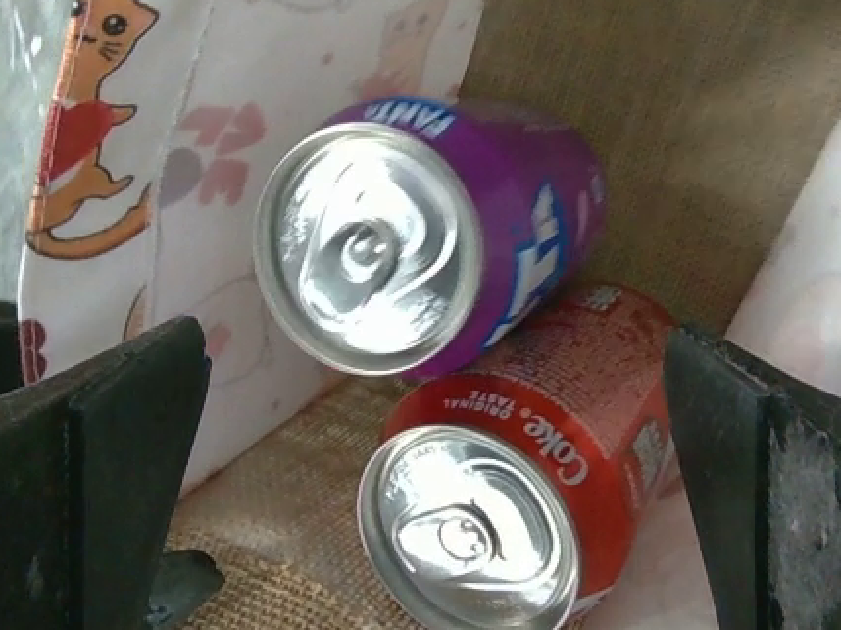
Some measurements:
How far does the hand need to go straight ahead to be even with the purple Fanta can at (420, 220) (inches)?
It's 0.9in.
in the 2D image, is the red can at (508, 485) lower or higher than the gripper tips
The red can at (508, 485) is lower in the 2D image.
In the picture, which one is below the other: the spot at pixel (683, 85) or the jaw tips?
In the picture, the jaw tips are below the spot at pixel (683, 85).
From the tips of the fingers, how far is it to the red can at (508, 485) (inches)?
It measures 1.5in.
